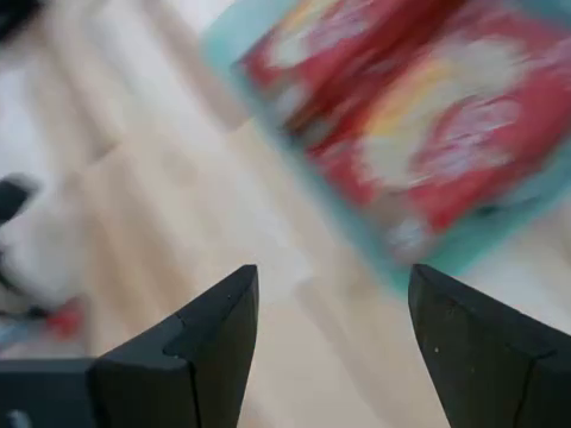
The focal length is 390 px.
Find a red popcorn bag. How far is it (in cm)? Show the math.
Location: (496, 89)
Opposite edges: (365, 212), (561, 31)
Apparent span = sqrt((561 - 365)**2 + (212 - 31)**2) = 267 px
True span ~ 13.9 cm
Distance = focal length * true span / apparent span = 390 * 13.9 / 267 = 20.3 cm
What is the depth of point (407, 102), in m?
0.229
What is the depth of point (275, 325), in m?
0.293
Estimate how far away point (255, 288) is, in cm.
10.0
